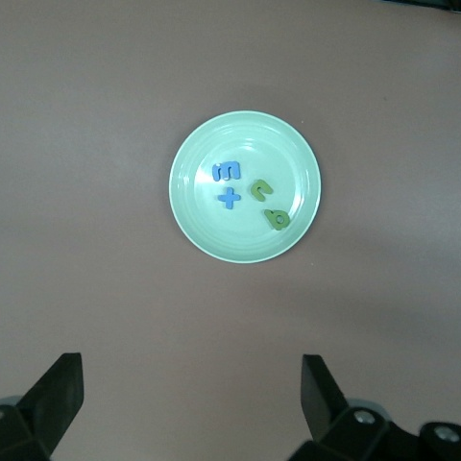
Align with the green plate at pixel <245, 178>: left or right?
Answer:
Right
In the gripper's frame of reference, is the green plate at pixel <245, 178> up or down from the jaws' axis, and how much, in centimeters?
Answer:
10.9cm up
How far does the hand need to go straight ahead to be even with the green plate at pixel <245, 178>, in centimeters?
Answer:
35.8cm
